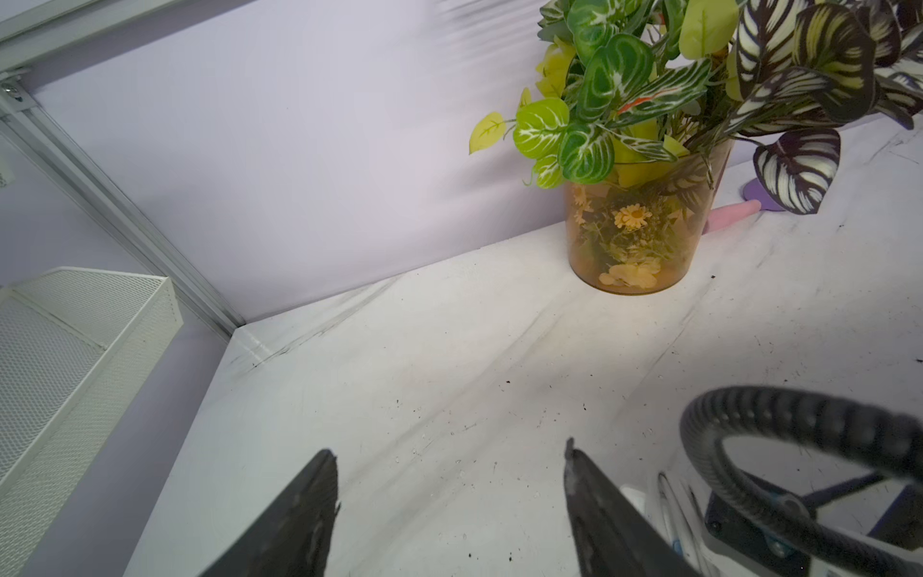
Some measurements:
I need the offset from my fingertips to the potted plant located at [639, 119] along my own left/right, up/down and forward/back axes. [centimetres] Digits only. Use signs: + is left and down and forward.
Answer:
(-12, -8, 16)
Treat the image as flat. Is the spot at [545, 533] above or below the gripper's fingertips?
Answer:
below
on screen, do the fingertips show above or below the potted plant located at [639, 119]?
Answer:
below
